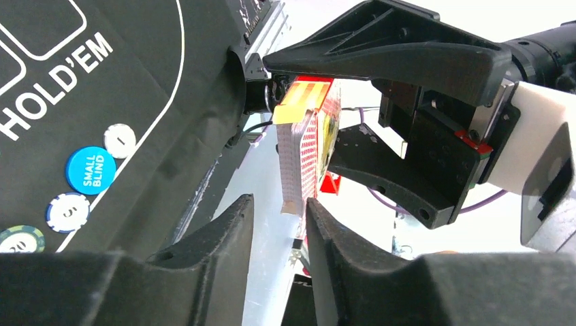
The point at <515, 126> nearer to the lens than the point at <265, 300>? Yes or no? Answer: yes
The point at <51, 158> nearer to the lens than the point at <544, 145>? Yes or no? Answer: no
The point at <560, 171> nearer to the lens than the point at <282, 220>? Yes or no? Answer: yes
